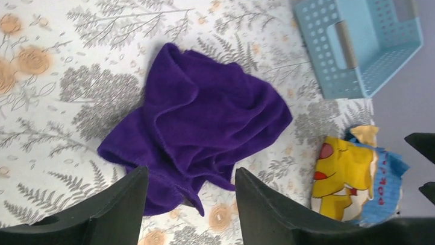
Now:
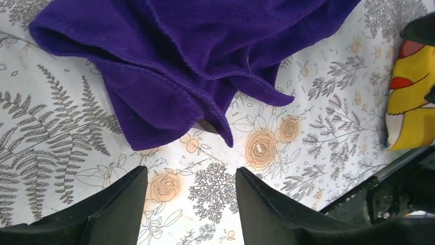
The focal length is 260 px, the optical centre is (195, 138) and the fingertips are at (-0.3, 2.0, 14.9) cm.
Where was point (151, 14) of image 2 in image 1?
[162, 142]
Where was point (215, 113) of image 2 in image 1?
[192, 197]
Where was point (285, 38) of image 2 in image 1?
[238, 150]
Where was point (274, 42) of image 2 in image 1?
[231, 152]
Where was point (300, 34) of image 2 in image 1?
[248, 147]
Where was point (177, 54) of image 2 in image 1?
[173, 164]
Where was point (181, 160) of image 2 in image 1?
[166, 223]
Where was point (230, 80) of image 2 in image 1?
[202, 175]
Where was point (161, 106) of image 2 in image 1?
[160, 192]
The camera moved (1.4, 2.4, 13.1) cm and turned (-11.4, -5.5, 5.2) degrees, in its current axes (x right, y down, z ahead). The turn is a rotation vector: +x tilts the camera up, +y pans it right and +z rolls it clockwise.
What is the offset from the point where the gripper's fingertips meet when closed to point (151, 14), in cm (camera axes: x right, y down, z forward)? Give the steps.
Match in image 1: (162, 142)
Lens distortion: small
Corrected for the turn = (162, 142) rotated by (11.4, 5.5, -5.2) degrees = (185, 92)
Shift in y = 92 - 14 = 78 px
Pixels from centre = 92 - 138 = -46 px
Depth = (focal length * move down - pixels from centre * move ahead) / shift = (260 * 2.4 - (-46) * 13.1) / 78 = (624 - (-602.6)) / 78 = 1226.6 / 78 = 15.7 cm
Right of the camera = (x - centre x) * depth / focal length = (151 - 195) * 15.7 / 260 = -2.7 cm
Down from the camera = (y - centre y) * depth / focal length = (14 - 138) * 15.7 / 260 = -7.5 cm
Offset = (right, down, depth) - fingertips = (-2.7, -7.5, 15.7) - (-0.3, 2.0, 14.9) = (-2.4, -9.5, 0.8) cm
Between the fingers? no
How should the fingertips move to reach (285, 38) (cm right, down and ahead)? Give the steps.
Match in image 1: (238, 150)
Lens distortion: small
Corrected for the turn = (238, 150) rotated by (11.4, 5.5, -5.2) degrees = (263, 92)
Shift in y = 92 - 38 = 54 px
Pixels from centre = 92 - 138 = -46 px
Depth = (focal length * move down - pixels from centre * move ahead) / shift = (260 * 2.4 - (-46) * 13.1) / 54 = (624 - (-602.6)) / 54 = 1226.6 / 54 = 22.7 cm
Right of the camera = (x - centre x) * depth / focal length = (285 - 195) * 22.7 / 260 = 7.9 cm
Down from the camera = (y - centre y) * depth / focal length = (38 - 138) * 22.7 / 260 = -8.7 cm
Offset = (right, down, depth) - fingertips = (7.9, -8.7, 22.7) - (-0.3, 2.0, 14.9) = (8.2, -10.7, 7.8) cm
Between the fingers? no
